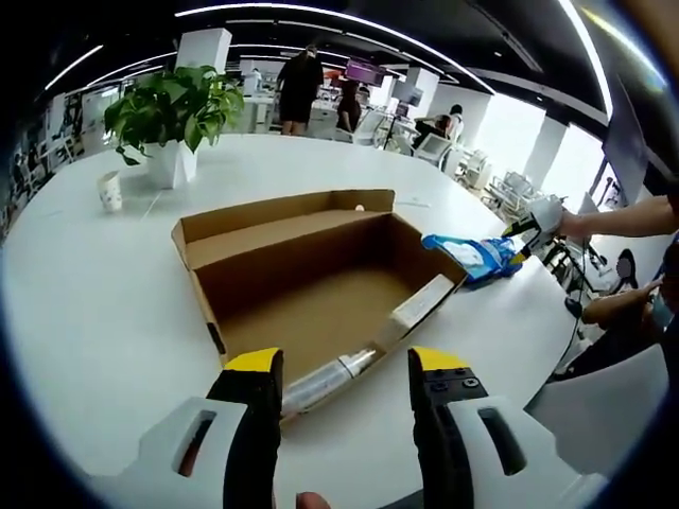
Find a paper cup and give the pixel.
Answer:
[108,191]

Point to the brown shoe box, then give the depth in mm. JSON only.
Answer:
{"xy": [286, 246], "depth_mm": 240}

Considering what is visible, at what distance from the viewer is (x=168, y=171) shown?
372 mm

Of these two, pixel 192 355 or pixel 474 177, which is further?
pixel 474 177

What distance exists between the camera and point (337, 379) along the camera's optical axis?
0.622 ft

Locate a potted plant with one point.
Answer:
[174,106]

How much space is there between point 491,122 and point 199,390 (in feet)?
20.142

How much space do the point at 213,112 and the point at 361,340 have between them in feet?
1.840

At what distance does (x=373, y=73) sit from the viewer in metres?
2.591

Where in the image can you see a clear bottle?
[324,379]

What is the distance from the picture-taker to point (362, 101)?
9.724ft

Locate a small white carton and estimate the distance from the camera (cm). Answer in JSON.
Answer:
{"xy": [419, 304], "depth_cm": 24.3}

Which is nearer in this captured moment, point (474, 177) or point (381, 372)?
point (381, 372)

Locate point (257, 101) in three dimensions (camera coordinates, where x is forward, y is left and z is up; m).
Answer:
(2.411, 1.260, 2.103)

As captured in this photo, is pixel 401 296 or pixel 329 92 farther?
pixel 329 92

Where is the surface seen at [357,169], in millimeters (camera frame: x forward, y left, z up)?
(738, -33, 287)

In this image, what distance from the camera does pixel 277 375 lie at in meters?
0.085

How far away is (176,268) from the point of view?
0.853ft

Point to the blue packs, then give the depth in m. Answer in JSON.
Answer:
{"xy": [472, 255], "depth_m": 0.417}

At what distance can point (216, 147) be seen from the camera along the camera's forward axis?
658 millimetres

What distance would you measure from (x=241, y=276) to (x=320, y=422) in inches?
6.84

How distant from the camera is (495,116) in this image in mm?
3730

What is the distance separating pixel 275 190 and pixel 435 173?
2.819 feet
